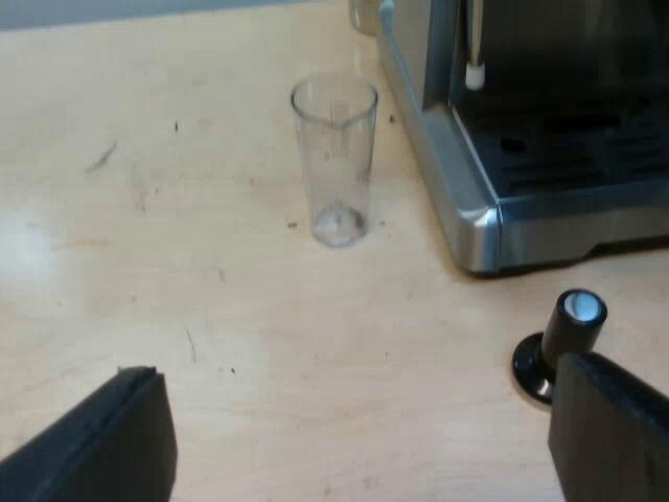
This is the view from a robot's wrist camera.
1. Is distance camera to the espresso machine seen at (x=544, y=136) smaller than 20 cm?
No.
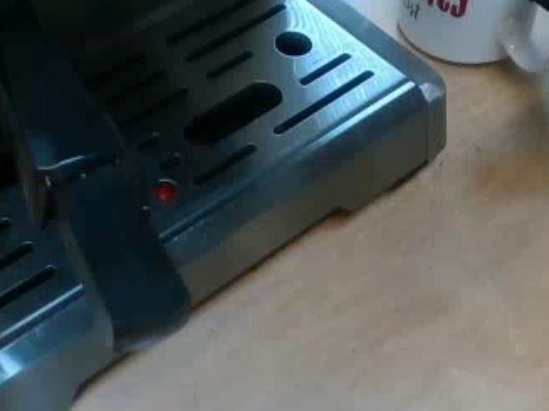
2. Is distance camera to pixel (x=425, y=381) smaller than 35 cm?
No.
